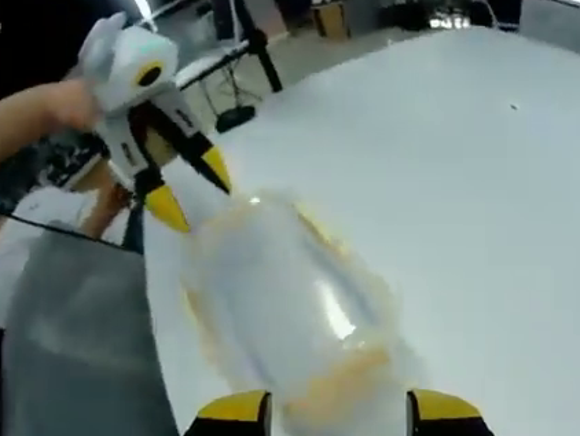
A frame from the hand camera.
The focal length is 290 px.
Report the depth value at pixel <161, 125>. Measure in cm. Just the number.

26.5

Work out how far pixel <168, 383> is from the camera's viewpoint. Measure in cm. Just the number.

24.9

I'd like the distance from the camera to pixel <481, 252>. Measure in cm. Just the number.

21.0

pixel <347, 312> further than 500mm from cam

nope

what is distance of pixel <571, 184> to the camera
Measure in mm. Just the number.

206

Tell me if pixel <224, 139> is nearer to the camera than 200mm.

nope

